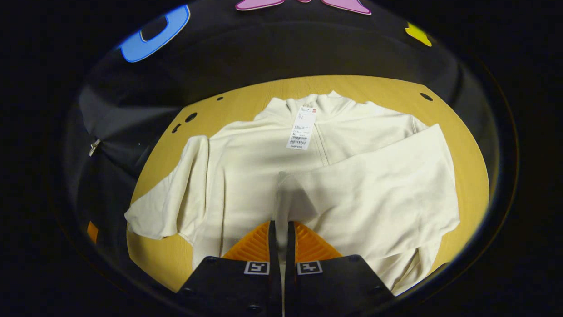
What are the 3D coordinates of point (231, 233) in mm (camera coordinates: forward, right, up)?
(171, -70, -119)

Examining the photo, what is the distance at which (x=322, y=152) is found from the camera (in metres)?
0.227

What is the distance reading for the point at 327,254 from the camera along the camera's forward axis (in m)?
0.074

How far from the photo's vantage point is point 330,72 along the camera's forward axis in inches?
15.94

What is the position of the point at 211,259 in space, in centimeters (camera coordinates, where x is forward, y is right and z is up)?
(5.8, -4.1, -6.7)

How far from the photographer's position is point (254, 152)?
25.6 centimetres

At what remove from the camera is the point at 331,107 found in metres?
0.290

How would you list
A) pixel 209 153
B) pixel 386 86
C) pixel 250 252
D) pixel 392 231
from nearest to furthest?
pixel 250 252
pixel 392 231
pixel 209 153
pixel 386 86

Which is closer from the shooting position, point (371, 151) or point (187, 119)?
point (371, 151)

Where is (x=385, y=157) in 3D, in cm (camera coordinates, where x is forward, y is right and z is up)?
(18.1, 15.9, 0.2)

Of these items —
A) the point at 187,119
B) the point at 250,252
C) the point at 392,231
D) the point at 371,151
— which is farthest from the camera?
the point at 187,119

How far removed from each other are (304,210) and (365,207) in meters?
0.078

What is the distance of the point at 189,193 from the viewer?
0.226 metres

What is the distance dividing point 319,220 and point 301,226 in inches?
2.00

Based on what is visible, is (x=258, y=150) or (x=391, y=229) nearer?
(x=391, y=229)

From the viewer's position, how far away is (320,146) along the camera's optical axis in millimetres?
236

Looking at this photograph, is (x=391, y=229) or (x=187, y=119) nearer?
(x=391, y=229)

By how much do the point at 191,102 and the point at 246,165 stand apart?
47.5 centimetres

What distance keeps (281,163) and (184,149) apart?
22.1 cm

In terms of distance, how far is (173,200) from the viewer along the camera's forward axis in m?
0.192

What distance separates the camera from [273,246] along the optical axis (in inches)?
3.41

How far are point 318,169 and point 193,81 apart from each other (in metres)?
0.506

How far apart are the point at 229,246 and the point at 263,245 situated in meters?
0.110
